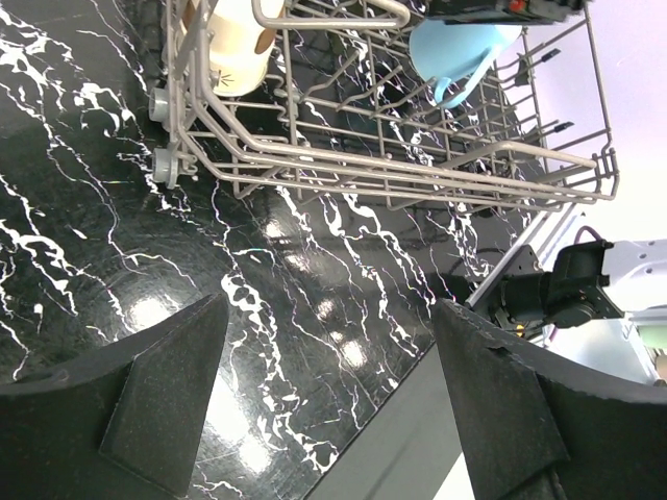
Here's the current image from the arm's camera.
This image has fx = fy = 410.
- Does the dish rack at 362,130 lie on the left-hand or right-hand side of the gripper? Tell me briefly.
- Easy: right.
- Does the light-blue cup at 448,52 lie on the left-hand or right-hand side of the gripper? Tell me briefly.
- Easy: right.
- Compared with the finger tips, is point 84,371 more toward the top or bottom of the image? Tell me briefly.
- Point 84,371 is nearer the bottom of the image than the finger tips.
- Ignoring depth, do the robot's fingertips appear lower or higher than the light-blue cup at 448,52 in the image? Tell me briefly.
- The robot's fingertips are lower in the image.
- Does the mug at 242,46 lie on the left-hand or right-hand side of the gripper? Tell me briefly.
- Easy: left.
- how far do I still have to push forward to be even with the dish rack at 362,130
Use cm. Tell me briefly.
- Approx. 34 cm.
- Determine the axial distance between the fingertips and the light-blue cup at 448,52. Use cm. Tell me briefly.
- I'd say 39 cm.
